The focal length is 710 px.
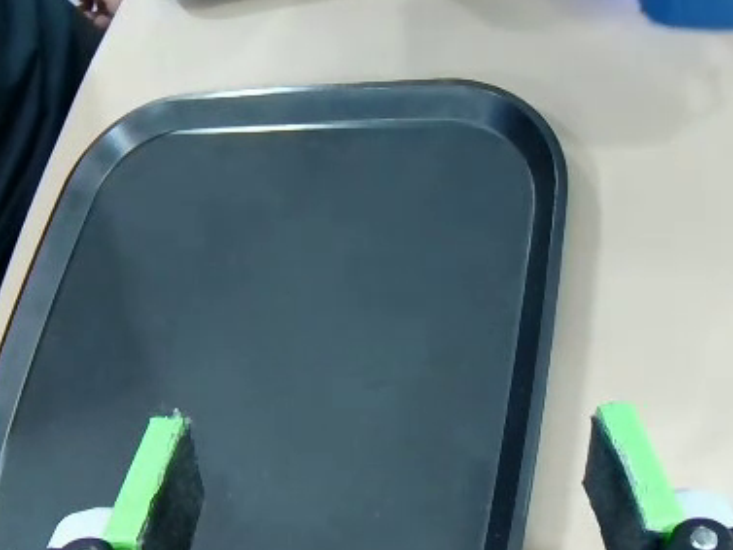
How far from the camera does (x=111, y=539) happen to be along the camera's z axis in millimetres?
104

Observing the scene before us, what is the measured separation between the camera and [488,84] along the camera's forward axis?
11.92 inches

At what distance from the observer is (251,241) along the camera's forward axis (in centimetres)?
32.1

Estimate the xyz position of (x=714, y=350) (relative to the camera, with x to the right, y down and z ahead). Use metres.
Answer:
(0.127, 0.029, 0.236)

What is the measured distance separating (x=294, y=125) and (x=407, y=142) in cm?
6.3

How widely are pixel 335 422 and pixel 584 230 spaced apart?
4.91 inches

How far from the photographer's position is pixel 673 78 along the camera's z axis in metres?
0.289

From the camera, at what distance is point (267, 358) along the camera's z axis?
0.292m

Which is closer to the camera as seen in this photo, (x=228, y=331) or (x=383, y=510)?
(x=383, y=510)

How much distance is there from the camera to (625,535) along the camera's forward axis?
0.109m

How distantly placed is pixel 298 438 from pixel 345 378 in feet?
0.099

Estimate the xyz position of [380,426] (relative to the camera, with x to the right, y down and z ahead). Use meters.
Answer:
(0.005, 0.058, 0.263)

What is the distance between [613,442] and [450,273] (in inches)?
6.48

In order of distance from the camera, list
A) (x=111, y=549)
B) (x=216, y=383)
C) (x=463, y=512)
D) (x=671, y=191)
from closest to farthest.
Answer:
(x=111, y=549), (x=463, y=512), (x=671, y=191), (x=216, y=383)

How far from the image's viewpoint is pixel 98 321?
333 millimetres

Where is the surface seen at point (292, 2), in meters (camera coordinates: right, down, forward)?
(-0.045, -0.160, 0.393)

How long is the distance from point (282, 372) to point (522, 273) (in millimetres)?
105

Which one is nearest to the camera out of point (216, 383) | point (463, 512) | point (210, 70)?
point (463, 512)

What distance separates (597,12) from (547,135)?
90 mm

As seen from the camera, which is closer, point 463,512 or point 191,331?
point 463,512

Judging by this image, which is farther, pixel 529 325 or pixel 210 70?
pixel 210 70

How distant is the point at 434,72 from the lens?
334 mm

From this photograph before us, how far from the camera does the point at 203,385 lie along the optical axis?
296mm
